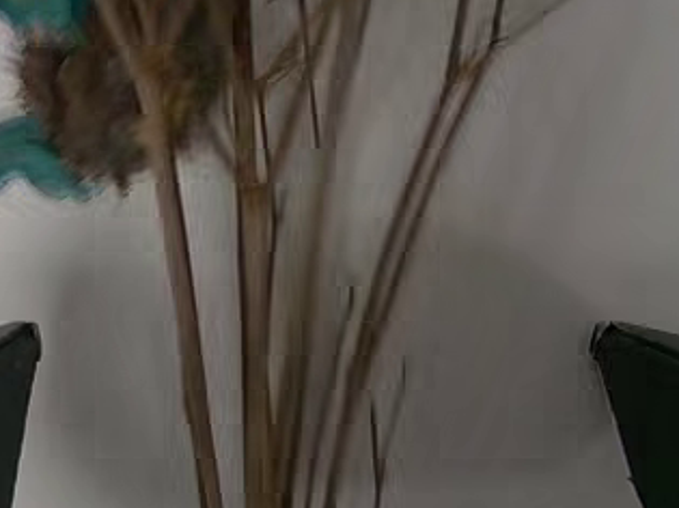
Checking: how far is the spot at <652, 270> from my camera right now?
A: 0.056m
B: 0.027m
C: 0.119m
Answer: C
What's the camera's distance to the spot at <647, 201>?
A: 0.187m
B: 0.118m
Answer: B
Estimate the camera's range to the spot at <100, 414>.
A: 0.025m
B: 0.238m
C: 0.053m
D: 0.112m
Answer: D
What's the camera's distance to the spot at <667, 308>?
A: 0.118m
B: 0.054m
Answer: A
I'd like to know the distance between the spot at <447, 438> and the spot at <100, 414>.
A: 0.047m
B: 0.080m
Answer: A
